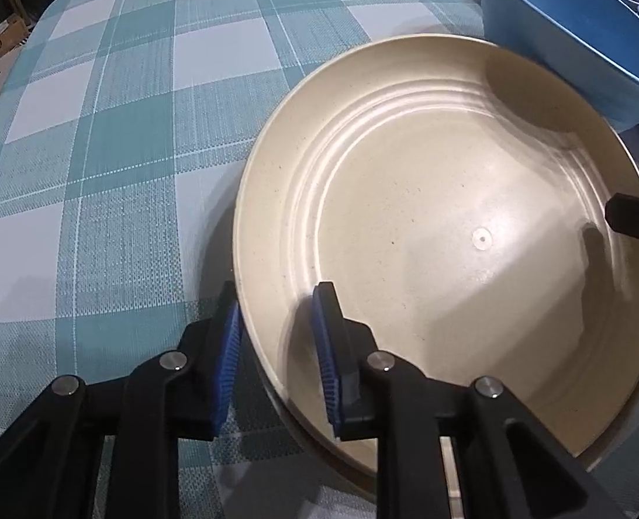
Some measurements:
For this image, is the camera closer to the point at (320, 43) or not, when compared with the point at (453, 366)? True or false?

False

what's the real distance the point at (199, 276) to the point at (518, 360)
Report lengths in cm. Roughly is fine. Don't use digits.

Seventeen centimetres

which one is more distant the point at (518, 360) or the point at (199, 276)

The point at (199, 276)

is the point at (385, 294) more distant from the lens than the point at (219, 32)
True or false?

False

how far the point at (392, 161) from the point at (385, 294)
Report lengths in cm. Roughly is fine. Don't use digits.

Seven centimetres

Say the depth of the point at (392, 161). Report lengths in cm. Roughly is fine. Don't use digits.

Eighteen centimetres

